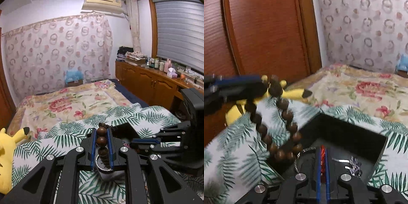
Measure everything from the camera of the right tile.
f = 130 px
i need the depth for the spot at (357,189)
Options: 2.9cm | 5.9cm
5.9cm

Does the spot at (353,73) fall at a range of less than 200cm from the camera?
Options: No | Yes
Yes

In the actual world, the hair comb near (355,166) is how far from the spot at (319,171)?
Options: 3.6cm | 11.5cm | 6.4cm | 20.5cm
11.5cm

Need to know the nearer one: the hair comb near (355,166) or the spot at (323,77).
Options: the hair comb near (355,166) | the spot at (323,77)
the hair comb near (355,166)

